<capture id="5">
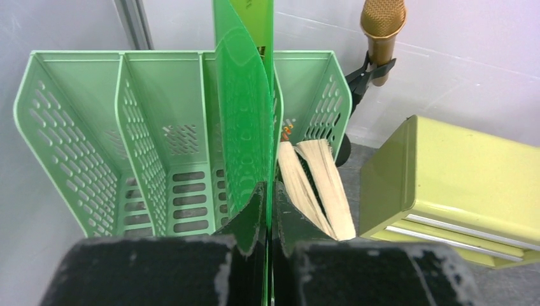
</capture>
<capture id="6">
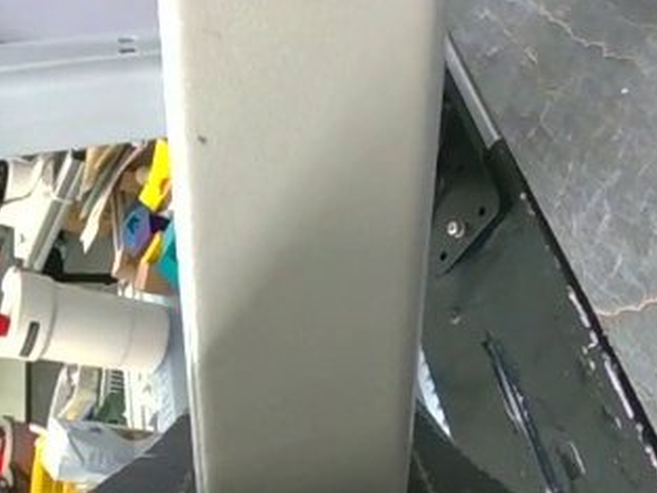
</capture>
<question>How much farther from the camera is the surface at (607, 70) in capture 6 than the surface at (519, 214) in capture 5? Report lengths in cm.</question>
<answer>11.8 centimeters</answer>
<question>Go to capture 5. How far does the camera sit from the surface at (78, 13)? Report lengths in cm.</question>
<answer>35.4 centimeters</answer>
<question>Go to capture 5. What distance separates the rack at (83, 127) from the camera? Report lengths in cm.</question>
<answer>35.9 centimeters</answer>
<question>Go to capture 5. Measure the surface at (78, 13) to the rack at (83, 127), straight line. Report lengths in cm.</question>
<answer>14.9 centimeters</answer>
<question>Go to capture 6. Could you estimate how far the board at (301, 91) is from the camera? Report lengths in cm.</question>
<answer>6.9 centimeters</answer>
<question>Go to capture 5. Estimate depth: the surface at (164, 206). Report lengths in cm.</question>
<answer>45.7 centimeters</answer>
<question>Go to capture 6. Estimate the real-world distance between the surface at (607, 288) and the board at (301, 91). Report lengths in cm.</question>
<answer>41.3 centimeters</answer>
